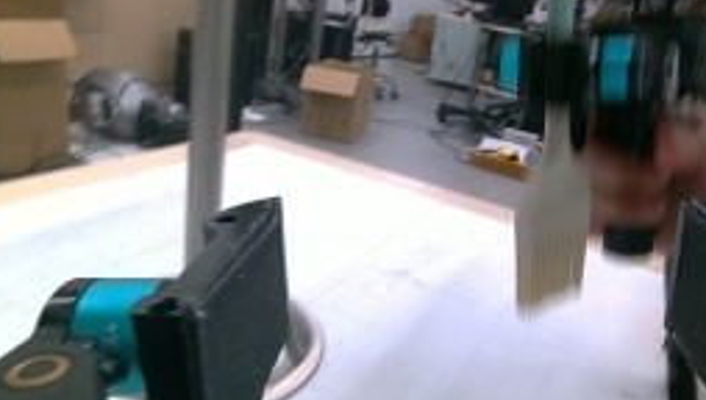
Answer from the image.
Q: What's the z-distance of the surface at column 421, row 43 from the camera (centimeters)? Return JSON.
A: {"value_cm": 434.2}
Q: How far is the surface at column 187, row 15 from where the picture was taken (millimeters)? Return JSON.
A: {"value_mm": 3353}
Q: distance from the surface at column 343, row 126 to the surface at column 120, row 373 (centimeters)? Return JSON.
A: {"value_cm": 301.0}
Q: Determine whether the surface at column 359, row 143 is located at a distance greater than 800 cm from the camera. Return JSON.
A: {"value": false}
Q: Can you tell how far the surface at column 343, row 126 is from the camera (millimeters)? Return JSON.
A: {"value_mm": 3061}
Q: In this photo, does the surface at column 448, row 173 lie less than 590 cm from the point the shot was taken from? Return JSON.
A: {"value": true}
